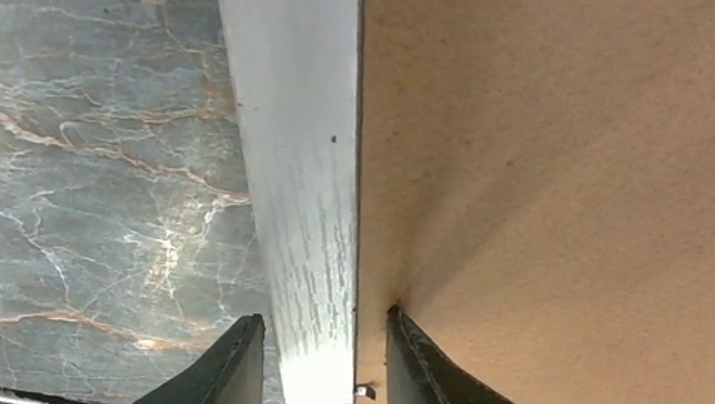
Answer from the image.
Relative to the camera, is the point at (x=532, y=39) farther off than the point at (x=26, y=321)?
nope

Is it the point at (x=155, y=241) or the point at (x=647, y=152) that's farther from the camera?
the point at (x=155, y=241)

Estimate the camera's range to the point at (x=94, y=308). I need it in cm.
16.8 cm

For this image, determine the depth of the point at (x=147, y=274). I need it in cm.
16.0 cm

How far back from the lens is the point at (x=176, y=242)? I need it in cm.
15.3 cm

